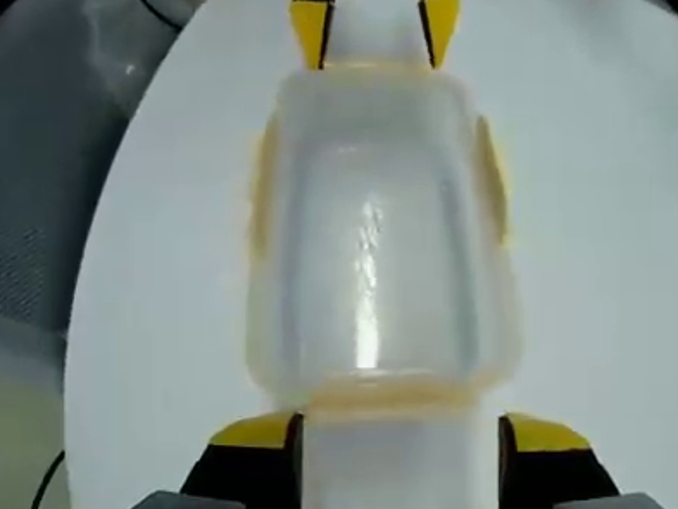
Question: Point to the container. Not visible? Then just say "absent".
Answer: <373, 249>

